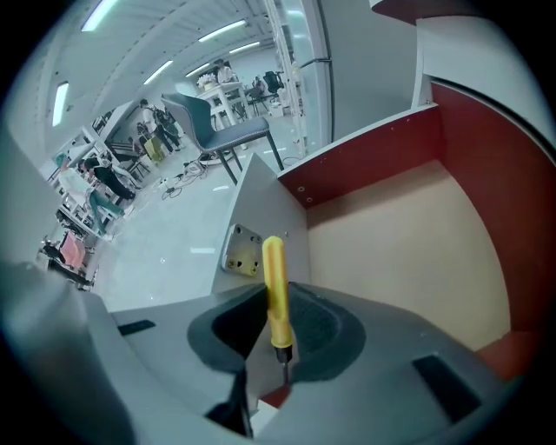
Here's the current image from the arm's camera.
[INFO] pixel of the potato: potato not found
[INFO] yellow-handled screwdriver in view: yes
